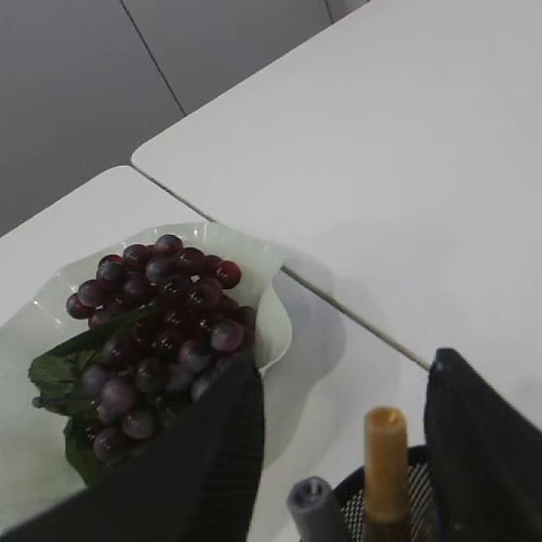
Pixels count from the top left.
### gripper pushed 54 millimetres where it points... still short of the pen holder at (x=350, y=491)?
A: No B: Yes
A: No

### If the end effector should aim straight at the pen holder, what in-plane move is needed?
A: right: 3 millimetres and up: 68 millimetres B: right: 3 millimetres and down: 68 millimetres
B: right: 3 millimetres and down: 68 millimetres

